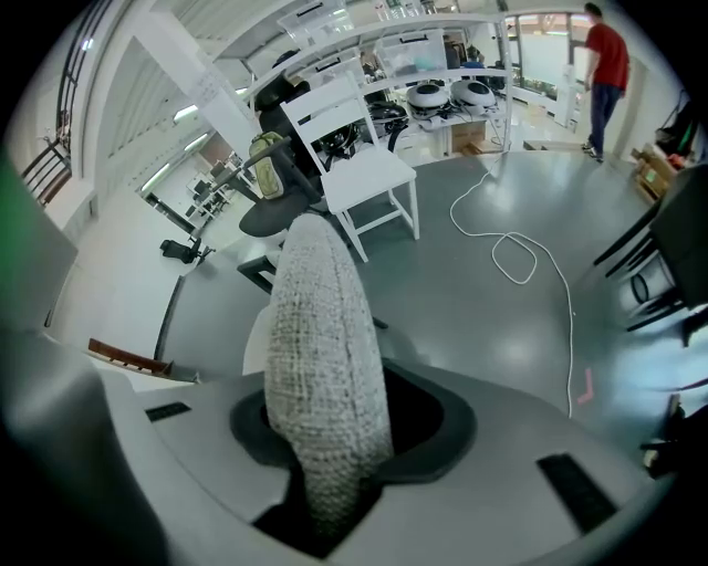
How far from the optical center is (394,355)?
71.1cm

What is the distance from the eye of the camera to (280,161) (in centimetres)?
60.5

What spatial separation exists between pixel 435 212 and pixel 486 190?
1.414 ft

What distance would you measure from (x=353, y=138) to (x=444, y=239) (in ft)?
3.67

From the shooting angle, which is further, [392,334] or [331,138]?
[331,138]

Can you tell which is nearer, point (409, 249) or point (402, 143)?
point (409, 249)

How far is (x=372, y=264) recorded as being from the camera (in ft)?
3.19

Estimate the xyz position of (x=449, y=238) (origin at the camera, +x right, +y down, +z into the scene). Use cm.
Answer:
(52.6, -23.0, 86.0)

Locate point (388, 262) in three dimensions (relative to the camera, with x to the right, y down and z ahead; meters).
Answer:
(0.184, -0.093, 0.940)

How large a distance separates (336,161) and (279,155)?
2.541 feet

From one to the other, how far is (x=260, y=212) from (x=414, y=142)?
1488mm

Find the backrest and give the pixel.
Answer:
(322,364)

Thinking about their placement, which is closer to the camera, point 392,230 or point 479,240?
point 479,240

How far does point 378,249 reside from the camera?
1.01 meters

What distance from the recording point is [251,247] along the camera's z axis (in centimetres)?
178.5

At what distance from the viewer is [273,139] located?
673 mm

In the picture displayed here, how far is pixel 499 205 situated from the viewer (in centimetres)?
81.6

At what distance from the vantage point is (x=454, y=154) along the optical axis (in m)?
1.28
